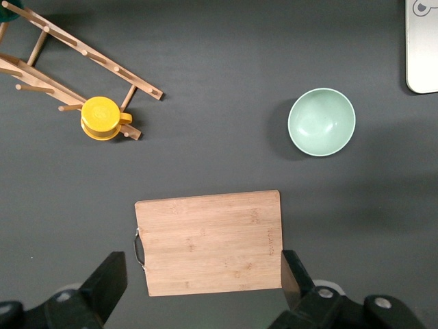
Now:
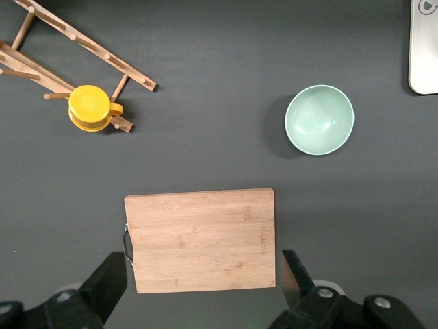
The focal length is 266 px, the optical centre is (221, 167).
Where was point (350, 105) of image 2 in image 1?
[351, 107]
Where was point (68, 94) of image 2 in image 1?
[80, 106]
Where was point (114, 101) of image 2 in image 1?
[123, 110]
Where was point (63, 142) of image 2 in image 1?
[75, 152]
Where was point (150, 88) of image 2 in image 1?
[157, 97]
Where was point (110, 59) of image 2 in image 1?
[119, 71]
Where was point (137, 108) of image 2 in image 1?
[146, 117]
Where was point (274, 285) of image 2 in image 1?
[281, 286]
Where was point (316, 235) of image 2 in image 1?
[323, 235]
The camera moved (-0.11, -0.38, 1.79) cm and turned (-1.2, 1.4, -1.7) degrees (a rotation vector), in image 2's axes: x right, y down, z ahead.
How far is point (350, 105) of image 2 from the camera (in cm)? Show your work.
Same point in image 1: (351, 107)
Lens distortion: small
With the camera's turn undone = (351, 107) rotated by (1.2, -1.4, 1.7) degrees = (345, 106)
Parallax in x = 345 − 350 = -5 px, too small to triangulate
Depth by eye ≈ 51.2 cm
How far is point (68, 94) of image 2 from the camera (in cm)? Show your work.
Same point in image 1: (80, 106)
Lens distortion: small
With the camera's turn undone = (80, 106) rotated by (1.2, -1.4, 1.7) degrees = (73, 95)
Parallax in x = 73 − 68 = 5 px, too small to triangulate
Depth by eye ≈ 49.0 cm
